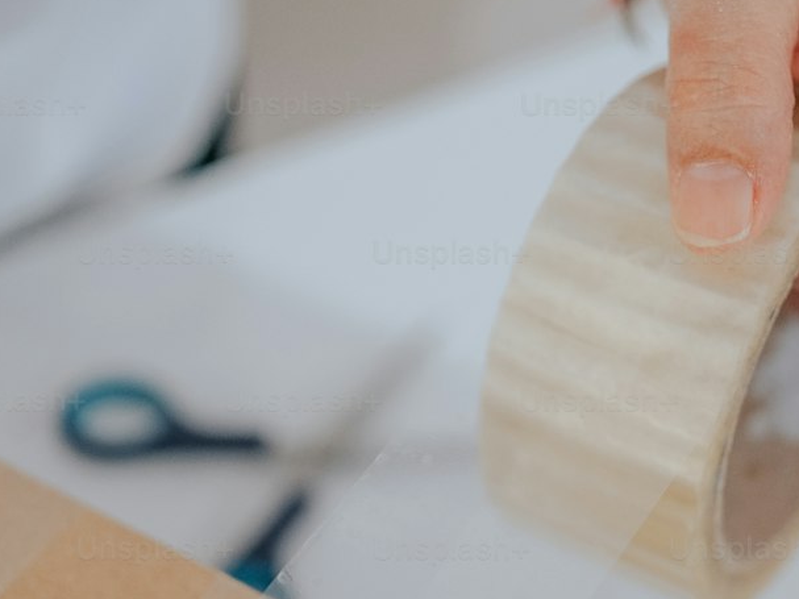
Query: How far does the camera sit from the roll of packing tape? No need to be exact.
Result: 0.42 metres
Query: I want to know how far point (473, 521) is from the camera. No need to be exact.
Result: 0.44 metres
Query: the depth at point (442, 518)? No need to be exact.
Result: 0.44 metres
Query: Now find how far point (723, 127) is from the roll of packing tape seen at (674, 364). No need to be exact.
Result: 0.05 metres
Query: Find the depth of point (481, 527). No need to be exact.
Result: 0.44 metres
